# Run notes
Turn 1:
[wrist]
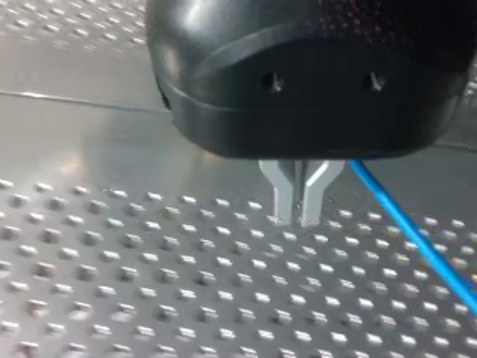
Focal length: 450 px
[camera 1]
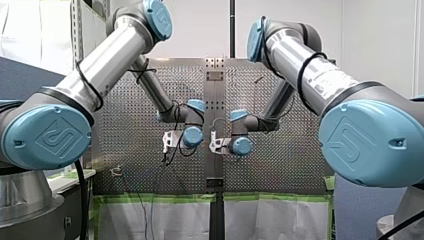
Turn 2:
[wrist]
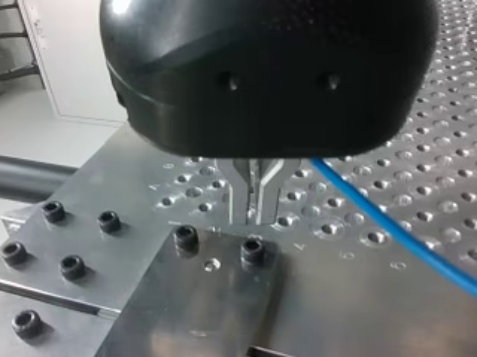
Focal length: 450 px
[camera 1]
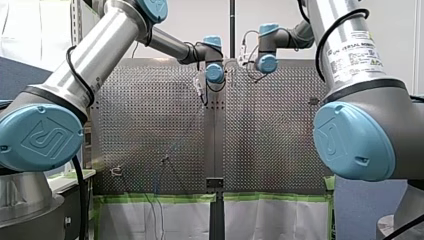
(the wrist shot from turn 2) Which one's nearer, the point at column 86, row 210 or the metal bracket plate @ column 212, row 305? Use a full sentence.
Checking the point at column 86, row 210 against the metal bracket plate @ column 212, row 305, the one with less depth is the metal bracket plate @ column 212, row 305.
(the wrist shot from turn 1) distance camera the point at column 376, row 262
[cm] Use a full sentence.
Along the camera's viewing axis, the point at column 376, row 262 is 26.8 centimetres out.
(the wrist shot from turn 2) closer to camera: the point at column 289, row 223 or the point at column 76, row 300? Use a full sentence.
Between the point at column 289, row 223 and the point at column 76, row 300, the one closer to the camera is the point at column 76, row 300.
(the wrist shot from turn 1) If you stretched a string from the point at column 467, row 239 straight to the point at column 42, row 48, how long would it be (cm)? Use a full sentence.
The 3D distance between the point at column 467, row 239 and the point at column 42, row 48 comes to 31.7 centimetres.
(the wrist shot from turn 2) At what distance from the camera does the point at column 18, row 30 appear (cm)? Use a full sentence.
The photo places the point at column 18, row 30 at a depth of 180.6 centimetres.
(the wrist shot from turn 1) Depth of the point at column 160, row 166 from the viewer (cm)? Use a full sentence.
By my estimate, the point at column 160, row 166 is 28.5 centimetres from the camera.
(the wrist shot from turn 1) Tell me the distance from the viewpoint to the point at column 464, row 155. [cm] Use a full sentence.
The scene depth at the point at column 464, row 155 is 34.1 centimetres.
